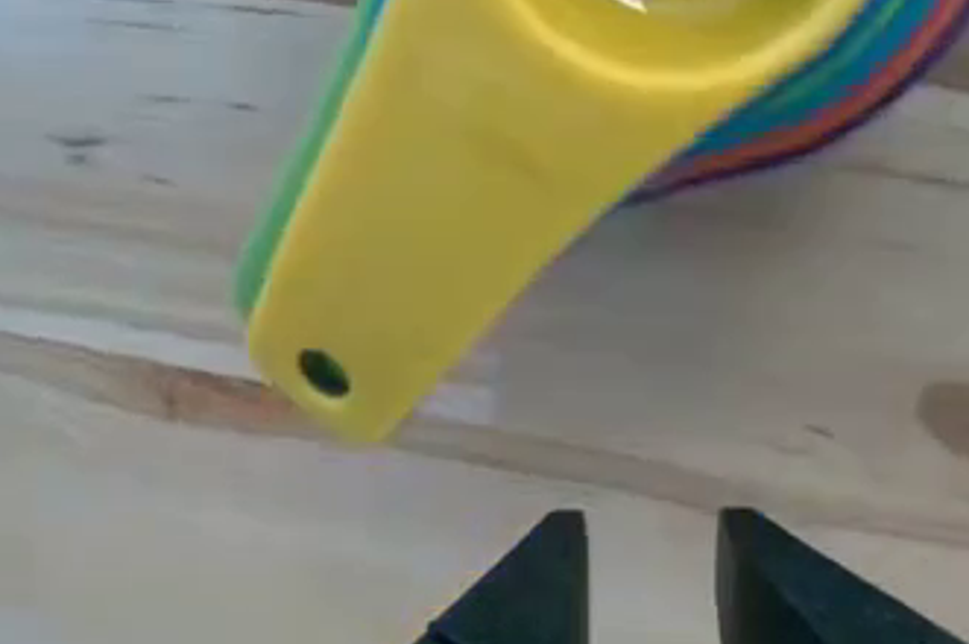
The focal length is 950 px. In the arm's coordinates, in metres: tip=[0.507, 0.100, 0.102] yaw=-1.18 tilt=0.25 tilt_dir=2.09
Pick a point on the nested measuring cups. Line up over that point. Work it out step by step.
Nested measuring cups: at (627, 33)
Going straight down, the gripper lands at: (740, 294)
Gap right in the picture ≈ -0.011 m
Gap up in the picture ≈ 0.054 m
Picture right, in the arm's axes = (cos(yaw), sin(yaw)) = (cos(-1.18), sin(-1.18)) = (0.381, -0.925)
Picture up, in the arm's axes = (-sin(yaw), cos(yaw)) = (0.925, 0.381)
Move = gap right × picture right + gap up × picture up = -0.011 × (0.381, -0.925) + 0.054 × (0.925, 0.381) = (0.046, 0.031) m
Goal = tip + move = (0.507, 0.100) + (0.046, 0.031) = (0.553, 0.131) m
Length of the move = √(0.046² + 0.031²) = 0.055 m
Lined up to begin with (within 0.02 m)? 0.055 ≥ 0.02, so no
